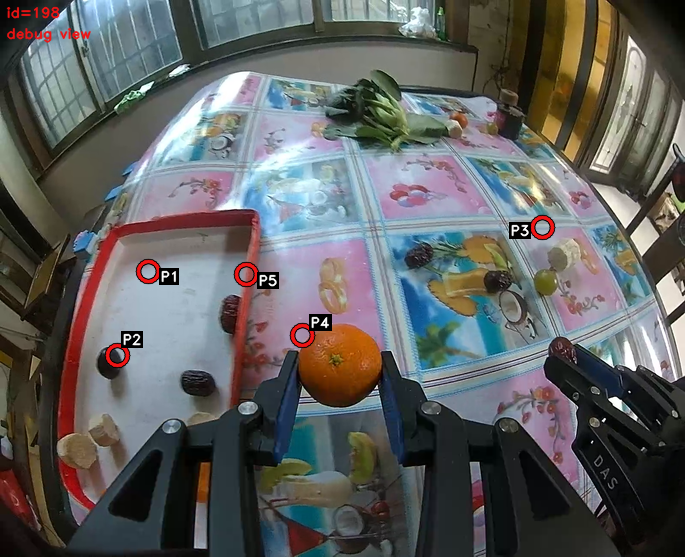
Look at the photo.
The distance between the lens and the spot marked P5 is 0.19 metres.
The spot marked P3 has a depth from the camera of 0.24 metres.
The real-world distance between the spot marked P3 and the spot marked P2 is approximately 0.46 metres.
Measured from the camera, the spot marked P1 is 0.23 metres away.
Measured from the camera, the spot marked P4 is 0.19 metres away.
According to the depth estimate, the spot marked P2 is 0.17 metres from the camera.
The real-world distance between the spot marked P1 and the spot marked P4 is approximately 0.19 metres.
